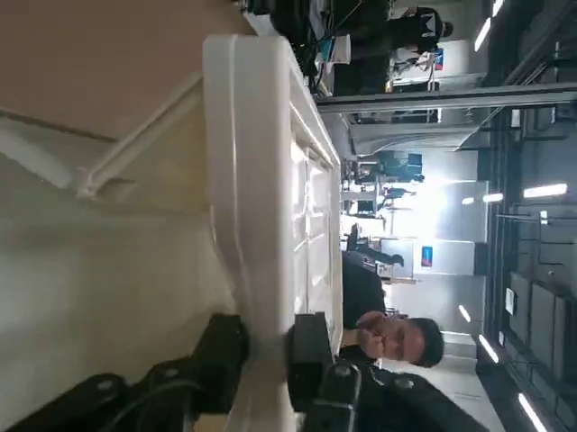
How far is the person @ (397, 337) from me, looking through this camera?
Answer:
135.3 cm
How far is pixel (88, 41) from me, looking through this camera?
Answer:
30.0 cm
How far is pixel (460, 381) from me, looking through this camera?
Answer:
592.6 cm
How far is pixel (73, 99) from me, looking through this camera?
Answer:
28.9 cm
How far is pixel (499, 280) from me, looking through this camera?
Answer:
605.7 cm
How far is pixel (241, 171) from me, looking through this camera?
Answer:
11.1 cm
